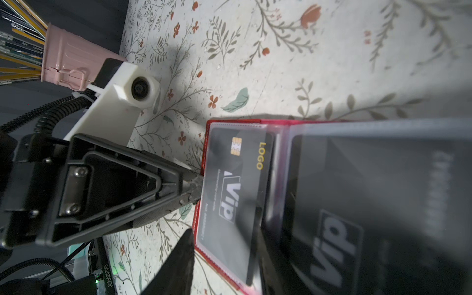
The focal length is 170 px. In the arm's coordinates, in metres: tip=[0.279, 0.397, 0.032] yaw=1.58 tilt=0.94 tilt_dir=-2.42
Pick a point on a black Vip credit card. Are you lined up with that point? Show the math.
Black Vip credit card: at (240, 150)
Where the gripper would land if lowered straight down: (230, 239)
Offset right in the image ≈ -0.001 m
Offset up in the image ≈ 0.050 m
Image right, in the arm's axes = (cos(yaw), sin(yaw)) = (cos(1.58), sin(1.58)) = (-0.009, 1.000)
Image up, in the arm's axes = (-sin(yaw), cos(yaw)) = (-1.000, -0.009)
Move = offset right × image right + offset up × image up = -0.001 × (-0.009, 1.000) + 0.050 × (-1.000, -0.009) = (-0.050, -0.001) m
New position = tip + move = (0.279, 0.397) + (-0.050, -0.001) = (0.229, 0.396) m
Length of the move = √((-0.050)² + (-0.001)²) = 0.050 m
Lined up (within 0.02 m)? 0.050 ≥ 0.02, so no
